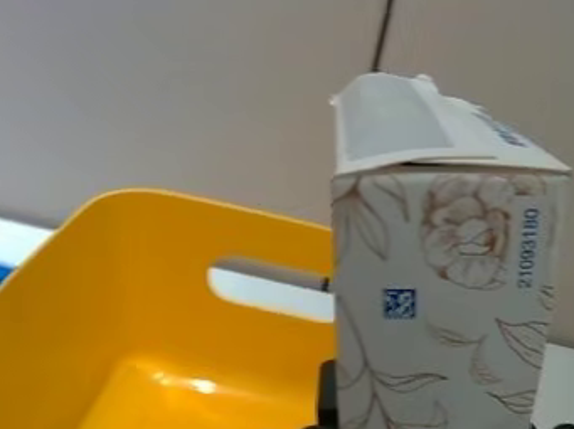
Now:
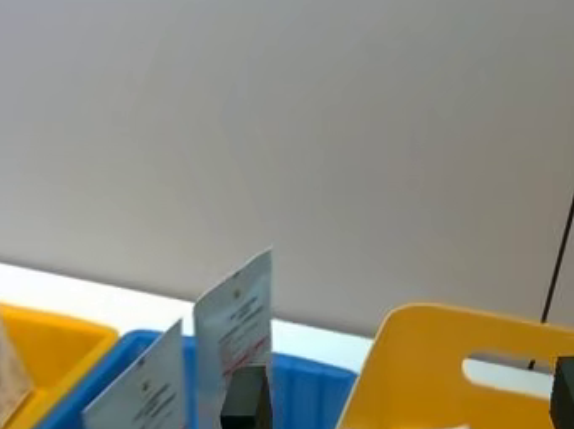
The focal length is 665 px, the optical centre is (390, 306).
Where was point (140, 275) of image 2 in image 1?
out of view
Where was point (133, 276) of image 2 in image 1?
out of view
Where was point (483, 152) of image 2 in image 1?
[259, 5]
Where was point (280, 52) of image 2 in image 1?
out of view
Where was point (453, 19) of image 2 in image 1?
out of view
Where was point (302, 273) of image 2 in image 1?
[32, 159]
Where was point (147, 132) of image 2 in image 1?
out of view
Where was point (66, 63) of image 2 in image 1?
out of view
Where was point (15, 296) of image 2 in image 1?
out of view
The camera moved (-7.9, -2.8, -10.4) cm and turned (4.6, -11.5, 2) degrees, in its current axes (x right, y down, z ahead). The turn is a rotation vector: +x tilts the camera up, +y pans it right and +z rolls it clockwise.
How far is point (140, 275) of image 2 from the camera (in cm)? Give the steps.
In image 1: out of view, so can't triangulate
Estimated depth ≈ 67.8 cm
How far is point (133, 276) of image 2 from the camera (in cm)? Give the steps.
In image 1: out of view, so can't triangulate
Estimated depth ≈ 67.9 cm
